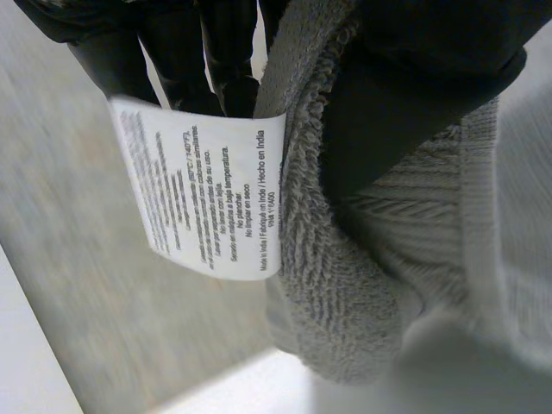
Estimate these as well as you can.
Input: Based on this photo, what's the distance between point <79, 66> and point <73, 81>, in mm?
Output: Approximately 26 mm.
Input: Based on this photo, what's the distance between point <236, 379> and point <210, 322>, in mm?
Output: Approximately 97 mm.
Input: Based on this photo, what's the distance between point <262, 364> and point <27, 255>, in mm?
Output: Approximately 399 mm.
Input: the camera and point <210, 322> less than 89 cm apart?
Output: Yes.
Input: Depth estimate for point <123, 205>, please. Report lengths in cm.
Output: Approximately 53.6 cm.
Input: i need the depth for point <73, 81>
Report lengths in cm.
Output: Approximately 53.3 cm.
